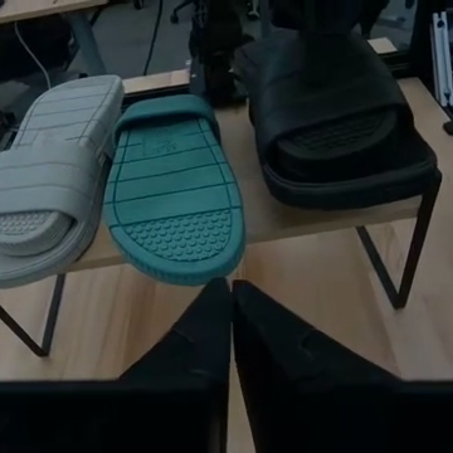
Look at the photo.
- Relative to my gripper, is the teal slipper on the left or the right? Return JSON.
- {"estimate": "left"}
- Say the depth of the teal slipper. (in millimeters) Return JSON.
- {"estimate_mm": 309}
